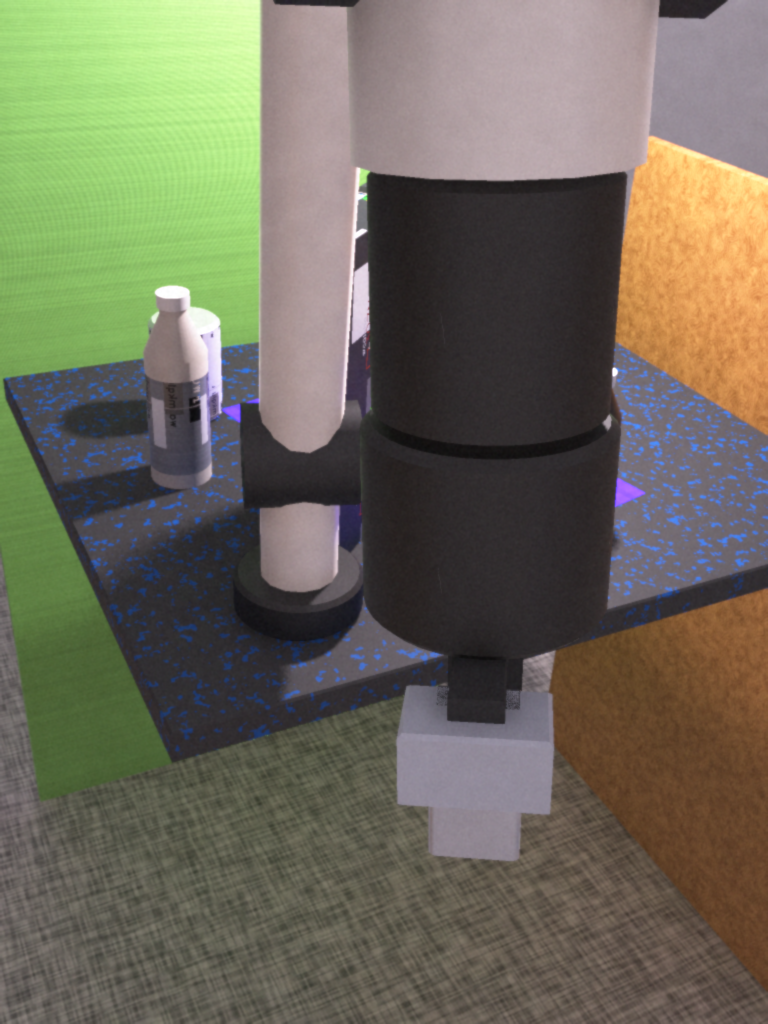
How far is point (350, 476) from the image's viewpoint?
0.83 metres

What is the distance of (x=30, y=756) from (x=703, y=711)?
115.4cm

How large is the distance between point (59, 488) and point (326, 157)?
0.53 meters

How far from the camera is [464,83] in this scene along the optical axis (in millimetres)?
205

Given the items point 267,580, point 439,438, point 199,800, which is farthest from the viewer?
point 199,800

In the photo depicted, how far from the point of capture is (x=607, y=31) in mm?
205

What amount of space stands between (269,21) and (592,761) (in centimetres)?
156.1

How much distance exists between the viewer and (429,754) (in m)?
0.24

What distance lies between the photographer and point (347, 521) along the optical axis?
0.97m

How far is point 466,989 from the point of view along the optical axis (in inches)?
63.56

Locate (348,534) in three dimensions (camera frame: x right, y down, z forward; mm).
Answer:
(-31, 20, 983)

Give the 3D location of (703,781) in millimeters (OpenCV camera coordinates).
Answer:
(481, 406, 1674)

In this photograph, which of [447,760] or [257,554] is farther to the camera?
[257,554]

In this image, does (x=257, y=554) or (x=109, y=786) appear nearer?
(x=257, y=554)

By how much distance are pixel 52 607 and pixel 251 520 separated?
776mm

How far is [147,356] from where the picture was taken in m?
1.02

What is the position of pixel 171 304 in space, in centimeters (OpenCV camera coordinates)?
(-19.1, -18.6, 99.8)

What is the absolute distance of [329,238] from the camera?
0.71 meters

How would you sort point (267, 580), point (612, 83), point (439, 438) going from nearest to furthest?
1. point (612, 83)
2. point (439, 438)
3. point (267, 580)

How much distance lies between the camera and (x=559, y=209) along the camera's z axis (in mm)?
218

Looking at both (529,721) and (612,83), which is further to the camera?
(529,721)

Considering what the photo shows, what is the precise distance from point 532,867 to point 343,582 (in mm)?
1086

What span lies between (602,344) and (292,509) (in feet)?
2.04
